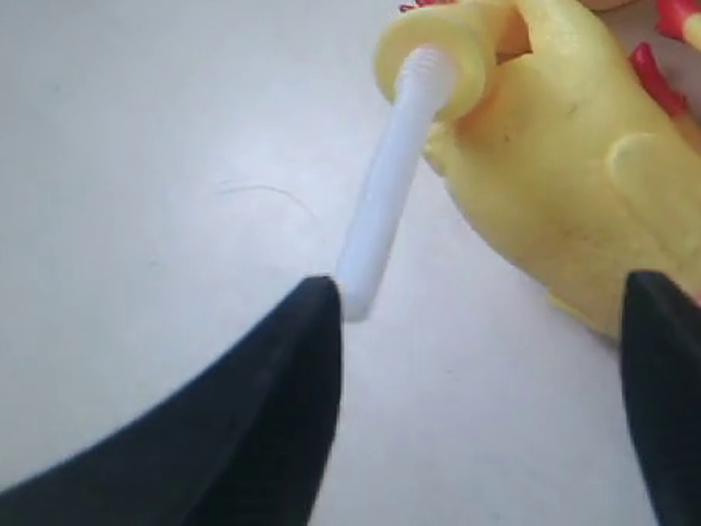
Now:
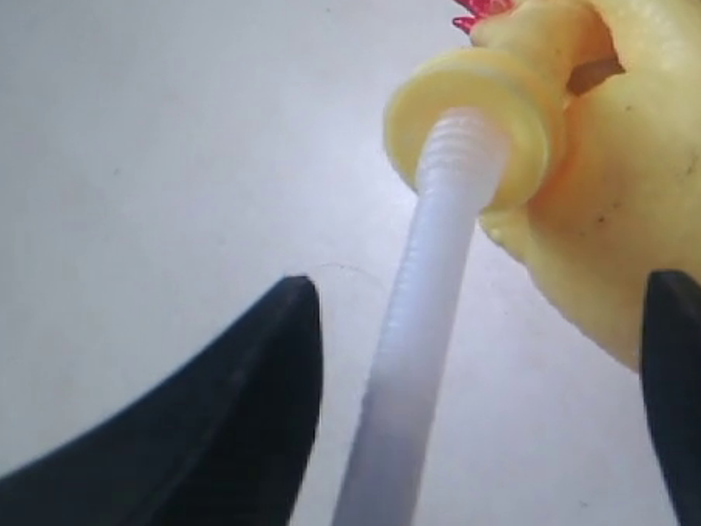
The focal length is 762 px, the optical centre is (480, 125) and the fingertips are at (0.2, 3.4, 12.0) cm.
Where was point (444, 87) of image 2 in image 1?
[423, 28]
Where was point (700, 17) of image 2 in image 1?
[591, 23]
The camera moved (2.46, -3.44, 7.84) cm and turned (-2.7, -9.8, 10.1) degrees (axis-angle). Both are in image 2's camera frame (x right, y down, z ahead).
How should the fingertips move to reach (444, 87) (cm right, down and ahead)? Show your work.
Same point in image 1: (423, 28)
Lens distortion: small
Corrected for the turn = (423, 28) rotated by (2.7, 9.8, -10.1) degrees = (534, -9)
Shift in y = -9 − 87 = -96 px
Pixels from centre = -9 − 125 = -134 px
Depth = (focal length × move down − pixels from centre × move ahead) ÷ shift = (762 × (-3.44) − (-134) × 7.84) ÷ (-96) = (-2621.28 − (-1050.56)) ÷ (-96) = -1570.72 ÷ (-96) = 16.4 cm
Right of the camera = (x − centre x) × depth ÷ focal length = (444 − 480) × 16.4 ÷ 762 = -0.8 cm
Down from the camera = (y − centre y) × depth ÷ focal length = (87 − 125) × 16.4 ÷ 762 = -0.8 cm
Offset = (right, down, depth) − fingertips = (-0.8, -0.8, 16.4) − (0.2, 3.4, 12.0) = (-1.0, -4.2, 4.4) cm
Would the fingertips close on that exact spot? no
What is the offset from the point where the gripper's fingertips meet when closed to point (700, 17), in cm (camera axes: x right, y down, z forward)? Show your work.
Same point in image 1: (591, 23)
Lens distortion: small
Corrected for the turn = (591, 23) rotated by (2.7, 9.8, -10.1) degrees = (705, -49)
Shift in y = -49 − 17 = -66 px
Pixels from centre = -49 − 125 = -174 px
Depth = (focal length × move down − pixels from centre × move ahead) ÷ shift = (762 × (-3.44) − (-174) × 7.84) ÷ (-66) = (-2621.28 − (-1364.16)) ÷ (-66) = -1257.12 ÷ (-66) = 19.0 cm
Right of the camera = (x − centre x) × depth ÷ focal length = (700 − 480) × 19.0 ÷ 762 = 5.5 cm
Down from the camera = (y − centre y) × depth ÷ focal length = (17 − 125) × 19.0 ÷ 762 = -2.7 cm
Offset = (right, down, depth) − fingertips = (5.5, -2.7, 19.0) − (0.2, 3.4, 12.0) = (5.3, -6.1, 7.0) cm
Would the fingertips close on that exact spot? no
